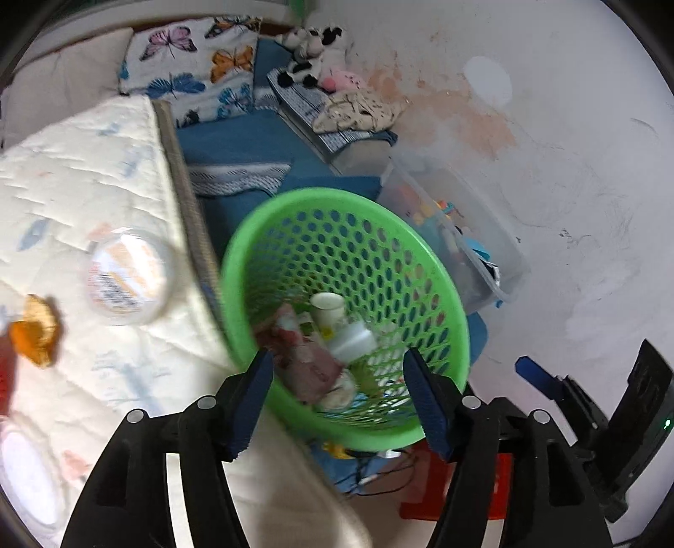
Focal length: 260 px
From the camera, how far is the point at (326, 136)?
approximately 0.779 meters
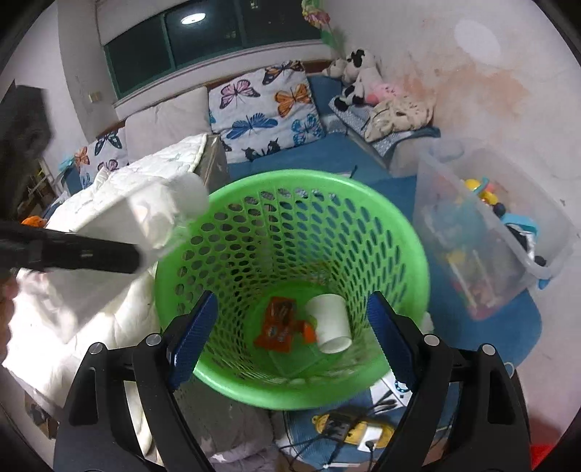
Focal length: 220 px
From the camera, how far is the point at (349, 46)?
approximately 1.067 meters
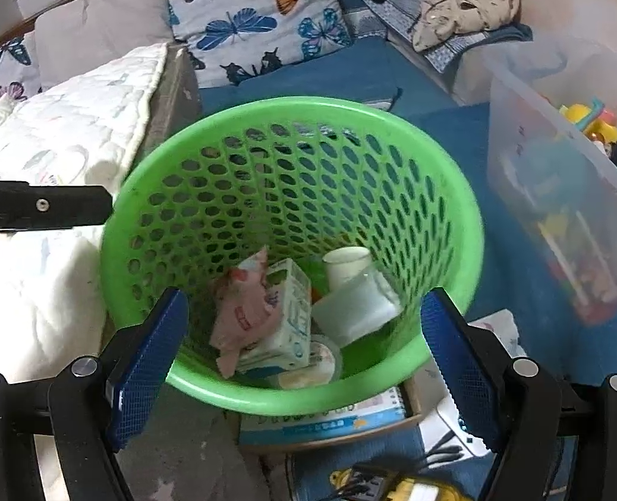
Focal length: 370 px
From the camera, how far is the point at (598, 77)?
approximately 0.483 meters
